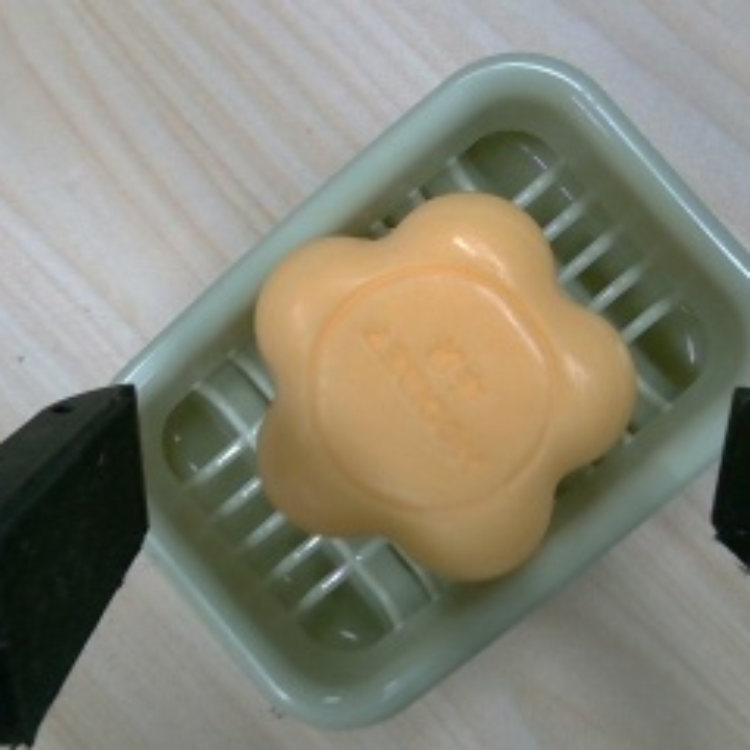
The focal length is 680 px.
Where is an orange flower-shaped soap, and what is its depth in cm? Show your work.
Position in the image: (457, 379)
Endpoints: (441, 198), (450, 576)
Size in the image = √((450 - 441)² + (576 - 198)²) = 378 px
Physical size ≈ 6.3 cm
Depth = focal length × physical size / size in the image = 680 × 6.3 / 378 = 11.3 cm
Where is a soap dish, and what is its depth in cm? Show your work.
Position in the image: (342, 626)
Endpoints: (193, 601), (679, 185)
Size in the image = √((679 - 193)² + (601 - 185)²) = 640 px
Physical size ≈ 12.1 cm
Depth = focal length × physical size / size in the image = 680 × 12.1 / 640 = 12.9 cm
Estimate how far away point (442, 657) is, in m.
0.129
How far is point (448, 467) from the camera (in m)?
0.108
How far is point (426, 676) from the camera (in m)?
0.130
